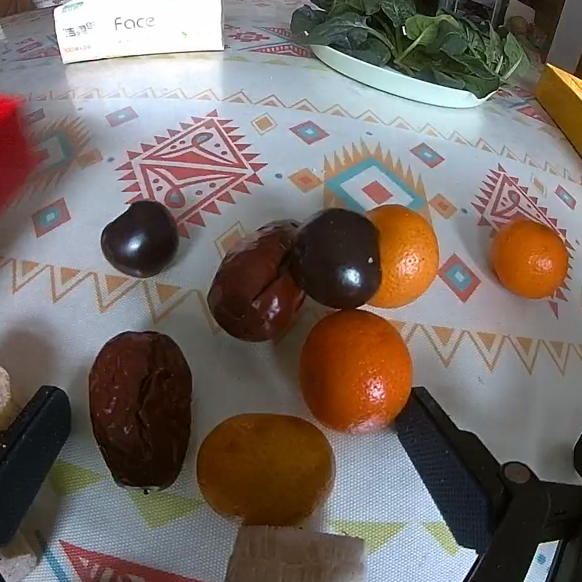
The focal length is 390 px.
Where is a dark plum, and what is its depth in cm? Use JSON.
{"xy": [338, 258], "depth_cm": 9.6}
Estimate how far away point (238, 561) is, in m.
0.064
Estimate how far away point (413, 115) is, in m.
0.221
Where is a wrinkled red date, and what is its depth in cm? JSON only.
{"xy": [141, 419], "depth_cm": 8.7}
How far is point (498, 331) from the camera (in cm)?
12.7
